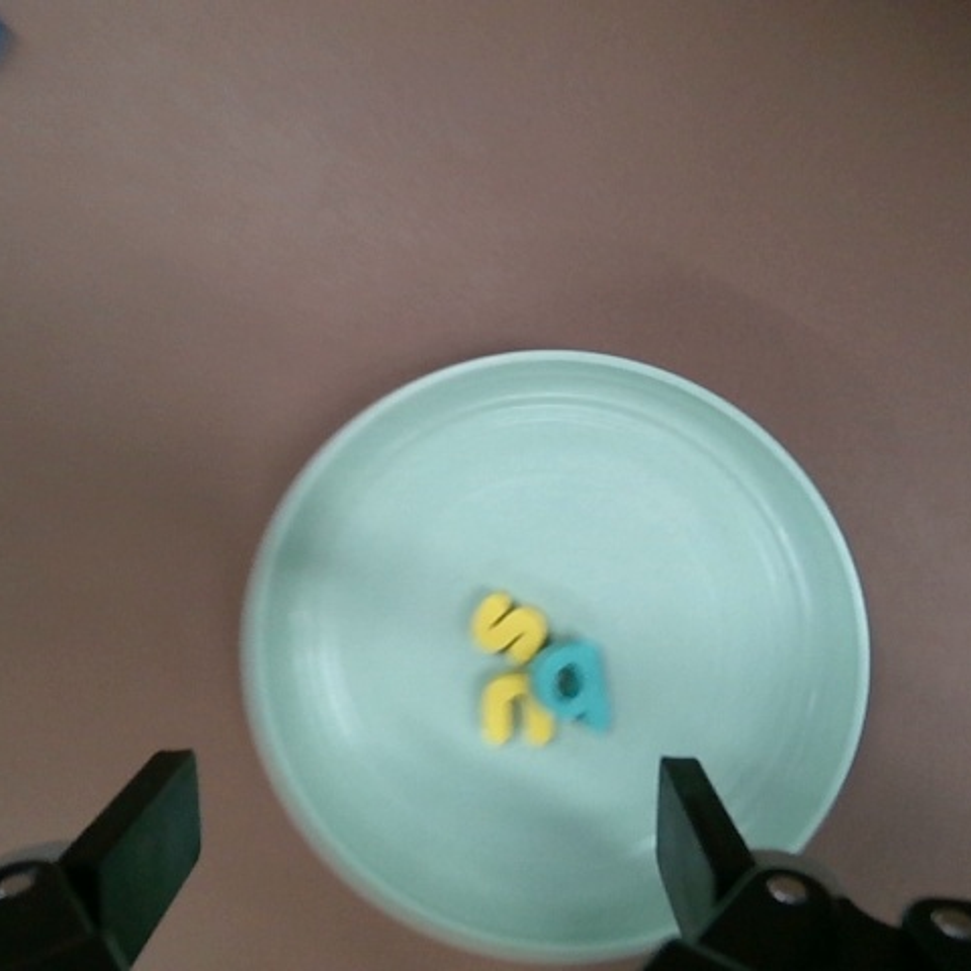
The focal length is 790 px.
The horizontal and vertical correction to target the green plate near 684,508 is 3 inches right and 2 inches up.
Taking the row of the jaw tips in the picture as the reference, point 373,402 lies above it.
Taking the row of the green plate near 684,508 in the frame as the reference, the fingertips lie below it.
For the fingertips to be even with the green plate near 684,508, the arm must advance 4 inches.
